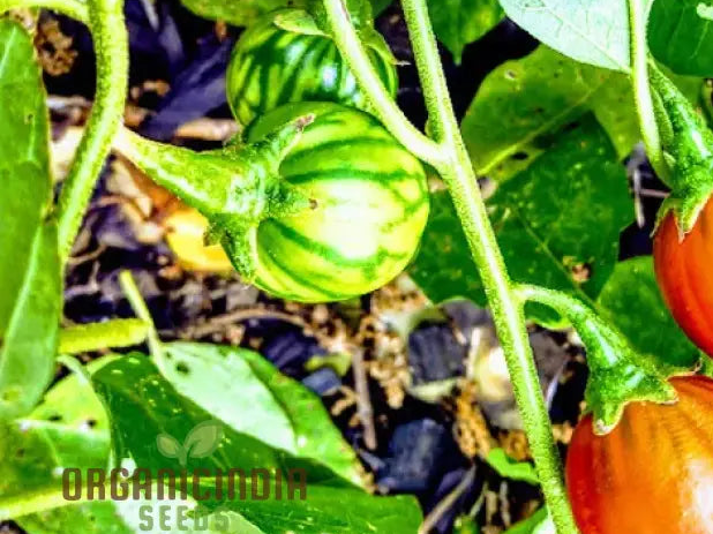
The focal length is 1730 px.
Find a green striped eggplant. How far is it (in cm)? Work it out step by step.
Position in the image: (338, 207)
Opposite edges: (327, 301), (350, 107)
Size in pixels = √((350 - 327)² + (301 - 107)²) = 195 px
Real size ≈ 4.9 cm
Distance = focal length · real size / size in pixels = 1730 · 4.9 / 195 = 43.5 cm
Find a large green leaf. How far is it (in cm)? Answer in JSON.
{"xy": [232, 449], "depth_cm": 50.0}
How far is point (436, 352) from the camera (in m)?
0.583
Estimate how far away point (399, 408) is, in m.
0.585
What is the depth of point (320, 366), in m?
0.584
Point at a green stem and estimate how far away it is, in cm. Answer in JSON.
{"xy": [342, 12], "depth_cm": 42.3}
